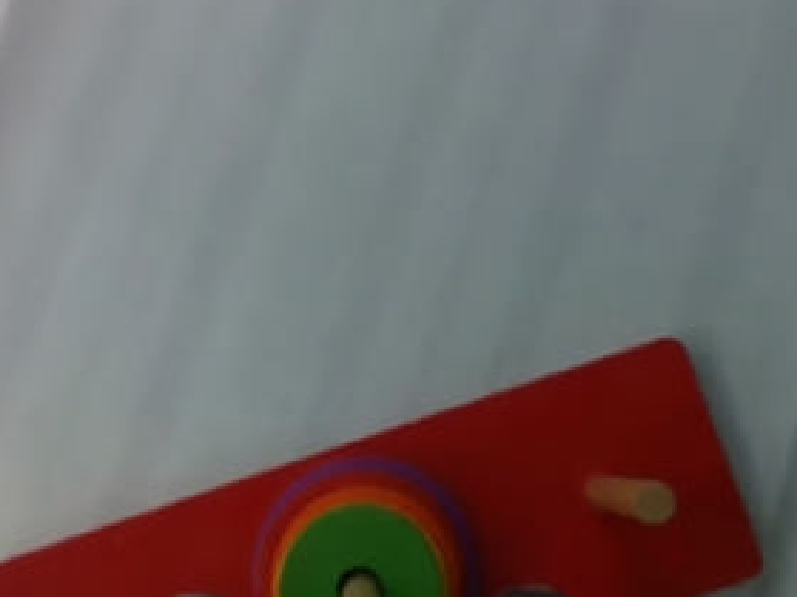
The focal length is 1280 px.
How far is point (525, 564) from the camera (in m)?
0.30
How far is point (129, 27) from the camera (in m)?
0.33
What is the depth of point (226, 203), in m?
0.32
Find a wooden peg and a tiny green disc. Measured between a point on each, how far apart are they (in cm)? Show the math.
Wooden peg: at (624, 496), depth ~ 25.7 cm
Tiny green disc: at (365, 538), depth ~ 27.1 cm
Gap across the image ~ 5.3 cm
Depth gap = 27.1 - 25.7 = 1.4 cm
Straight-line distance = sqrt(gap across the image**2 + depth gap**2) = sqrt(5.3**2 + 1.4**2) = 5.5 cm
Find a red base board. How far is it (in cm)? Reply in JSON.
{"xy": [613, 419], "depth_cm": 30.6}
